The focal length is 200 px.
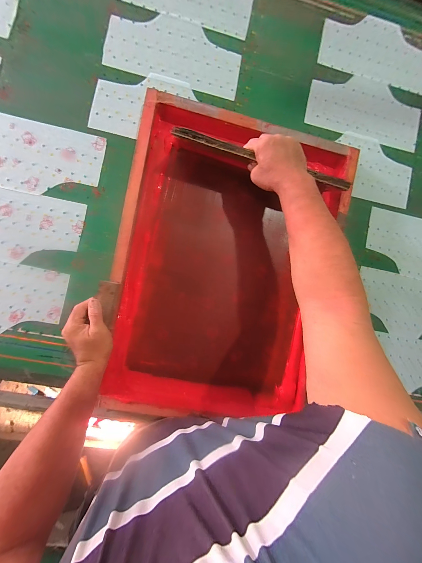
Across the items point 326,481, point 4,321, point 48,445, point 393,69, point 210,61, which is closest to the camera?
point 326,481

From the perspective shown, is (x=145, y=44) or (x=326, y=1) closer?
(x=145, y=44)

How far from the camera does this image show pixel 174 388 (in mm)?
491

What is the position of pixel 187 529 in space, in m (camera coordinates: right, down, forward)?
(-0.022, 0.238, 0.192)

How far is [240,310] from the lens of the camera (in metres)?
0.511

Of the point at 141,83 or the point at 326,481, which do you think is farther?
the point at 141,83

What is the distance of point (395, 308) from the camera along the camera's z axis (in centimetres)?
55.8

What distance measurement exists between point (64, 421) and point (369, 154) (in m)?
0.915

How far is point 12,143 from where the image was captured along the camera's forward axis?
1.528 ft

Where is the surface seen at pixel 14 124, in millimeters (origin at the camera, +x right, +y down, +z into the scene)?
(-456, -365, 464)

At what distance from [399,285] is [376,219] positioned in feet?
0.649

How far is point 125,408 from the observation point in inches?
17.55

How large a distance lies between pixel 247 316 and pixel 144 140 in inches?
18.83

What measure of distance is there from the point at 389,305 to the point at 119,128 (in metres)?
0.846

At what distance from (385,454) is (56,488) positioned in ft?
1.362

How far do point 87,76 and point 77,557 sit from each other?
82.7 cm

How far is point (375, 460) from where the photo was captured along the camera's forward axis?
159 mm

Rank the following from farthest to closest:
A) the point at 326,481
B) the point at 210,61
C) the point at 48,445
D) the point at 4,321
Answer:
the point at 210,61
the point at 4,321
the point at 48,445
the point at 326,481

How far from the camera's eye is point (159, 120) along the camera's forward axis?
1.596 ft

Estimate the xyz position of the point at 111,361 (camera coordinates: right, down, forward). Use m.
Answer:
(-0.236, 0.190, 0.475)

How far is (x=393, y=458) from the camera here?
156 mm

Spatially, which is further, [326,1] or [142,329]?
[326,1]

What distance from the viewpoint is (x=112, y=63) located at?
48.9 cm
